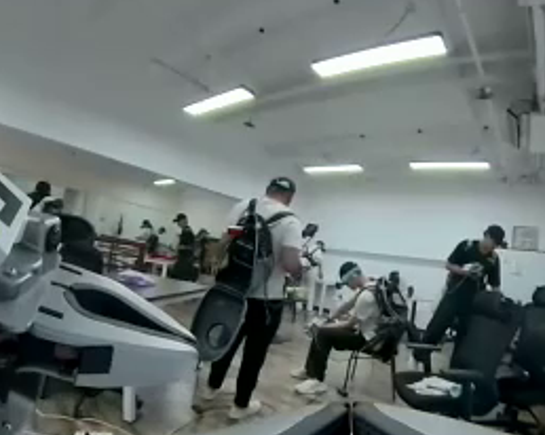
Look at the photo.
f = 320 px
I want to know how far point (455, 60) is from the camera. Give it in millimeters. approx. 2644 mm
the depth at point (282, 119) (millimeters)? approx. 4900 mm
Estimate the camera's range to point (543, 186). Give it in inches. approx. 140.9 in
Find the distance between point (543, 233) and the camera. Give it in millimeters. approx. 3508 mm
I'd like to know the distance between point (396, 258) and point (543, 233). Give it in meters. approx. 2.293 m
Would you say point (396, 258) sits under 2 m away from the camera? nope
